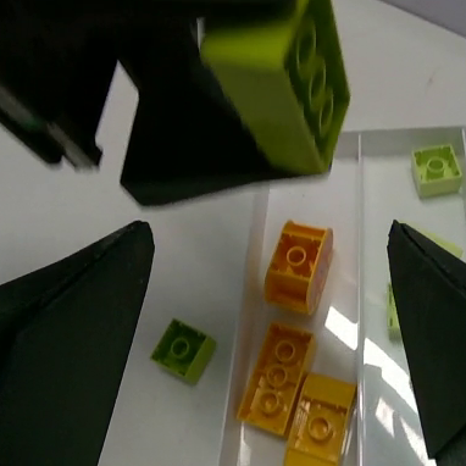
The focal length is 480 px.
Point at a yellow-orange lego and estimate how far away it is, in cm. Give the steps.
Pixel: (284, 360)
Edges: (261, 427), (296, 328)
Span in pixels = √((296 - 261)² + (427 - 328)²) = 105 px
Actual span ≈ 6.4 cm
Distance from the camera = focal length × actual span / span in pixels = 480 × 6.4 / 105 = 29.3 cm
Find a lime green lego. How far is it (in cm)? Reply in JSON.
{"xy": [279, 70], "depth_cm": 10.9}
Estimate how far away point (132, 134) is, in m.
0.18
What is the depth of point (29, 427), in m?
0.08
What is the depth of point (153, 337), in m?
0.36
